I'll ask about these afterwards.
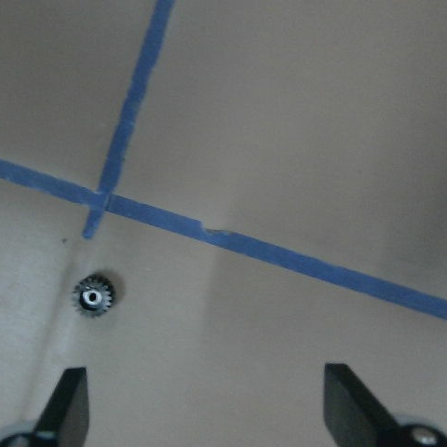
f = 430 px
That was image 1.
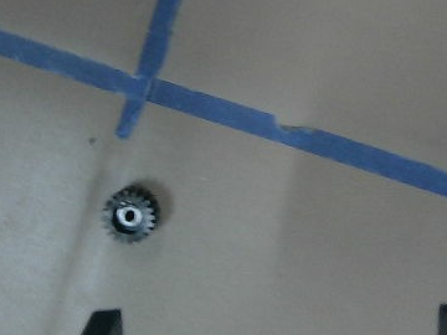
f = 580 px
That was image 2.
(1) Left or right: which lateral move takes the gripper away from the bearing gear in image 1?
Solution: right
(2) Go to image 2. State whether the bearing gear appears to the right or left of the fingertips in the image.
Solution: left
